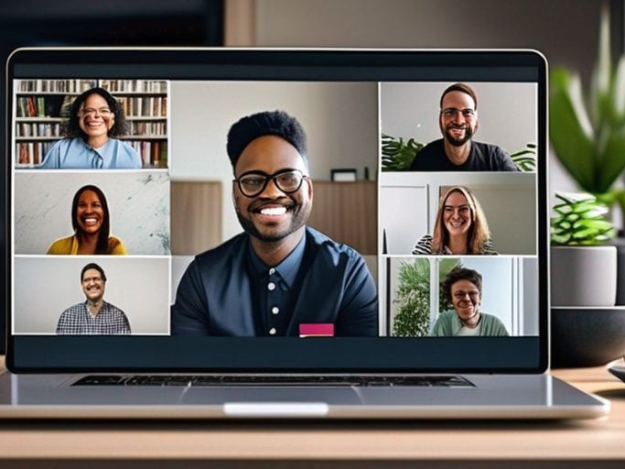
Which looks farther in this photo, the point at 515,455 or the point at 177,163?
the point at 177,163

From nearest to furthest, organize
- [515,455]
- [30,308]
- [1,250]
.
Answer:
[515,455] < [30,308] < [1,250]

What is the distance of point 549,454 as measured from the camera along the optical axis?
0.53 metres

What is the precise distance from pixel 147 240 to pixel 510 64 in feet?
1.08

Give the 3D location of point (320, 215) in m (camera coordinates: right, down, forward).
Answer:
(0.01, -0.01, 0.77)

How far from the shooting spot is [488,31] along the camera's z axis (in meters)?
1.19

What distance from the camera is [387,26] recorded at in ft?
3.87

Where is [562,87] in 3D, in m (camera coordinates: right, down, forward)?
(0.31, -0.18, 1.22)

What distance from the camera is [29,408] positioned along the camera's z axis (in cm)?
57

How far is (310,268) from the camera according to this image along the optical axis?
0.78m

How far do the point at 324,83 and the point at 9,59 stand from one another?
10.1 inches

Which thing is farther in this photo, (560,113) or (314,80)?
(560,113)

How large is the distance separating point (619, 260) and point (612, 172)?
186 mm

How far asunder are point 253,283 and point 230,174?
0.09 m

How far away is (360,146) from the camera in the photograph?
0.77 metres

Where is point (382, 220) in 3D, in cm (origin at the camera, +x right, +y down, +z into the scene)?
(6, -1, 78)

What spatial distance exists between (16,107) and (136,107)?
0.32 feet

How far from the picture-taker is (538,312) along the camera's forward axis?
31.0 inches

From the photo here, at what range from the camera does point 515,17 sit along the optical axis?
120 centimetres

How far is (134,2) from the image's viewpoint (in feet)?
3.71

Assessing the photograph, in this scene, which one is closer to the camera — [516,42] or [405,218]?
[405,218]

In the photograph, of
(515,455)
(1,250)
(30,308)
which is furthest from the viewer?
(1,250)

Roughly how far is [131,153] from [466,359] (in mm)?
314
